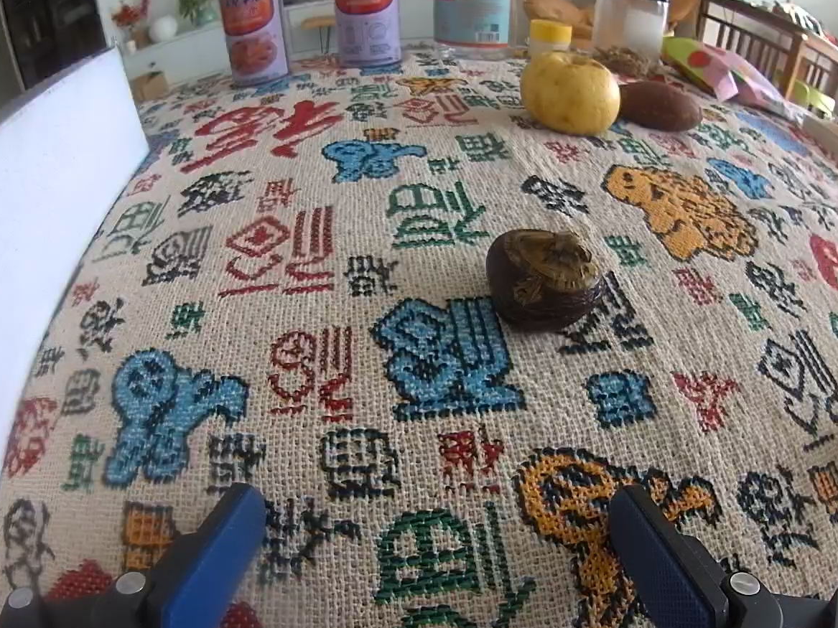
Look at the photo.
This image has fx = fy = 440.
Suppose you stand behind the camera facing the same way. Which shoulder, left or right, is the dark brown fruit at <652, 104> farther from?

left

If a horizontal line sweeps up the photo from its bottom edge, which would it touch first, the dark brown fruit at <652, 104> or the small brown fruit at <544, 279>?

the small brown fruit

